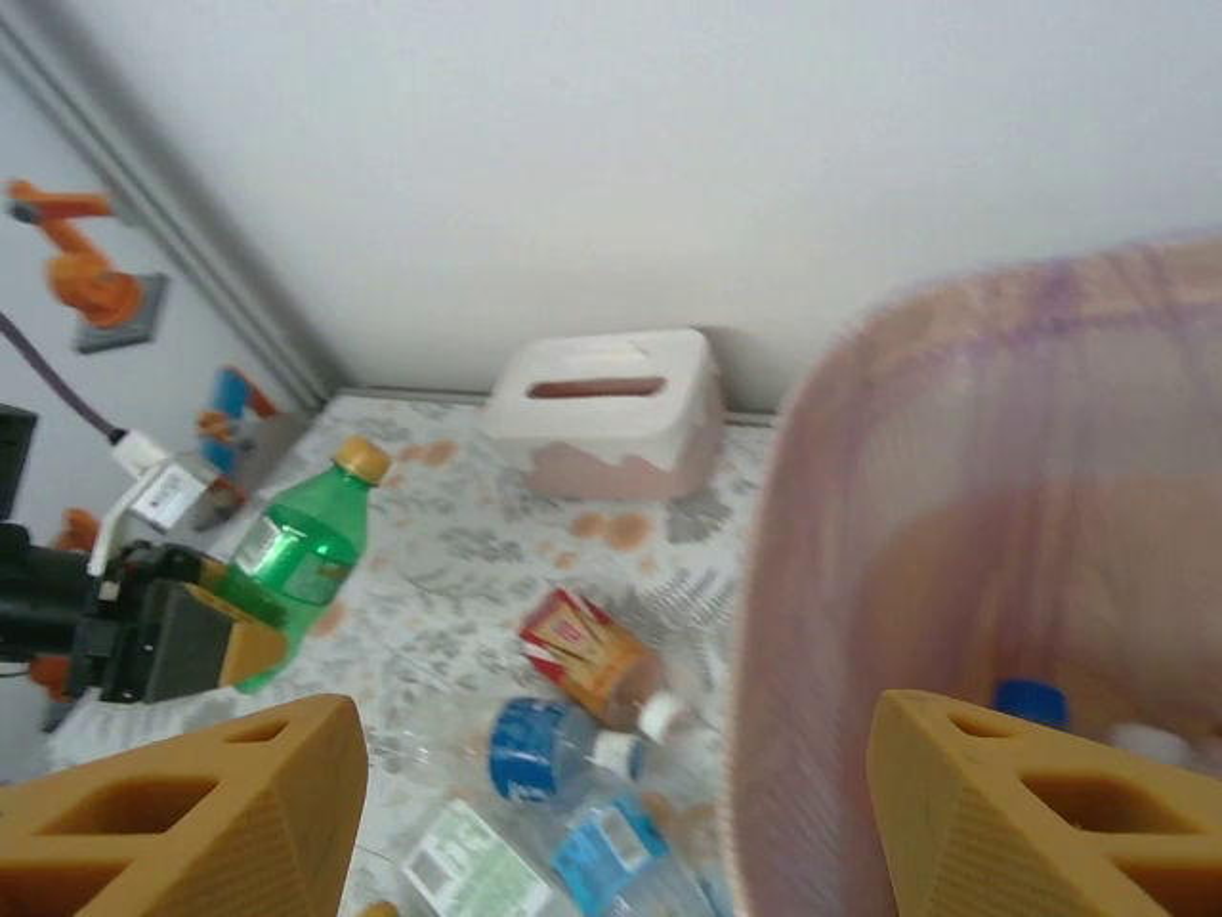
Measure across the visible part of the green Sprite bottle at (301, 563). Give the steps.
Actual size ≈ 6.0 cm
Edge pixels: (251, 529), (339, 589)
Apparent size = sqrt((339 - 251)^2 + (589 - 529)^2) = 107 px
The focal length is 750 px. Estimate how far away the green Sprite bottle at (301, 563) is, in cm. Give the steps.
Distance = focal length * actual size / apparent size = 750 * 6.0 / 107 = 42.1 cm
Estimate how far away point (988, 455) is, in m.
0.287
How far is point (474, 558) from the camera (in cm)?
67.5
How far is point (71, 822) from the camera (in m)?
0.065
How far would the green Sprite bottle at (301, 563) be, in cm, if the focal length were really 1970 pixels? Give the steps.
Distance = focal length * actual size / apparent size = 1970 * 6.0 / 107 = 110.5 cm
